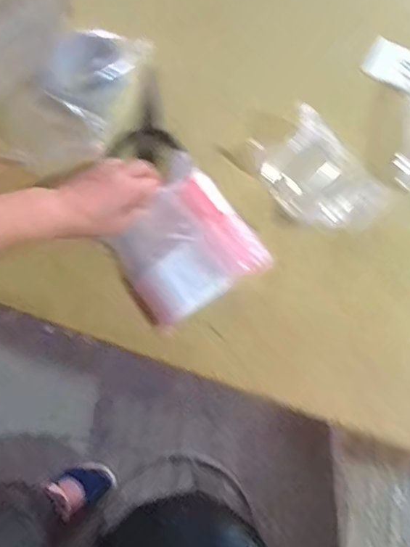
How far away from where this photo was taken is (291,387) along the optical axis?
636 mm

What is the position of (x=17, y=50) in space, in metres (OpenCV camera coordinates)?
(-0.231, -0.275, 0.630)

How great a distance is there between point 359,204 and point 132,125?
0.306m

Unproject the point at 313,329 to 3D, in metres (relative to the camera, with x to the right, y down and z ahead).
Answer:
(0.131, 0.067, 0.650)

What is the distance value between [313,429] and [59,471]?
631 millimetres

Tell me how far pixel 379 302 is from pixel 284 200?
6.68 inches

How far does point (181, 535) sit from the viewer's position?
2.812 ft

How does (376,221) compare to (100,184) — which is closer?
(100,184)

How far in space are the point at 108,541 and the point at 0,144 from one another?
642mm

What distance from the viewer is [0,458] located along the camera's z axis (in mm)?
1291

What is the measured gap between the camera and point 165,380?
1.321 m

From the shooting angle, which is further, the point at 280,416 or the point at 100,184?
the point at 280,416

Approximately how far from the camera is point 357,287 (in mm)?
657

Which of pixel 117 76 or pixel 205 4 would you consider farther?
pixel 205 4

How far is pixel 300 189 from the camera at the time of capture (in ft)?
2.170

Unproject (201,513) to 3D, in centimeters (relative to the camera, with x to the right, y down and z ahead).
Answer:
(-0.7, 38.2, 86.4)

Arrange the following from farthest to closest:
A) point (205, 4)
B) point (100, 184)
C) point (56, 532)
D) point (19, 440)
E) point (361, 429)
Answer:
point (19, 440) → point (56, 532) → point (205, 4) → point (361, 429) → point (100, 184)

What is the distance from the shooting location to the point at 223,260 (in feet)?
1.982

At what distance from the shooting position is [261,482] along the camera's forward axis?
4.392ft

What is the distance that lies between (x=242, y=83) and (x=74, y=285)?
1.317ft

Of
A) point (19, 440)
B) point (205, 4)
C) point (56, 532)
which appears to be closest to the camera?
point (205, 4)

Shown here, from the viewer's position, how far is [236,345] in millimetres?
634

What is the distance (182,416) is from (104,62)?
0.915m
